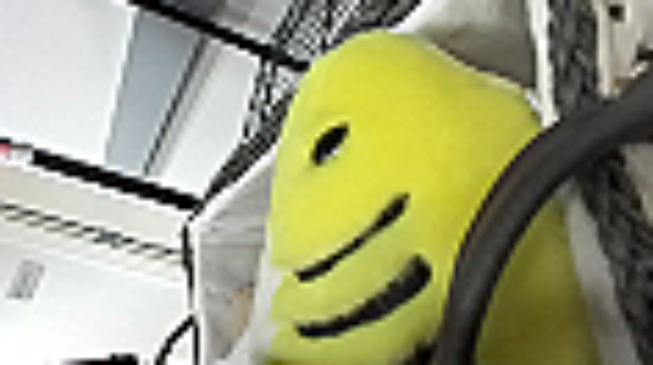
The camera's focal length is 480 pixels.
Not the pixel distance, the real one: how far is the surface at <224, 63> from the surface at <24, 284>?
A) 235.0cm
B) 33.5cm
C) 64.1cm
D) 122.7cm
A
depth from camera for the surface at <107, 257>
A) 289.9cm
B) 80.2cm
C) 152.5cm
A
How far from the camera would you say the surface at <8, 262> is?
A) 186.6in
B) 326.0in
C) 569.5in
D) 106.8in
D
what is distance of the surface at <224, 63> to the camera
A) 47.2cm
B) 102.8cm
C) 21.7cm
B
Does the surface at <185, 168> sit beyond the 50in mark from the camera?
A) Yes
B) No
A
